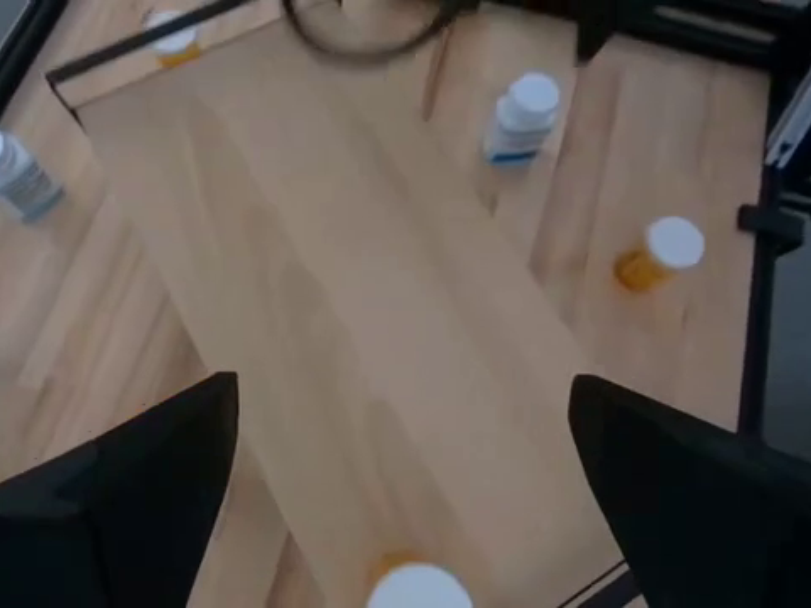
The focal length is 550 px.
Is the white cap located at (674,237) positioned less than 1000 mm from the arm's fingertips?

yes

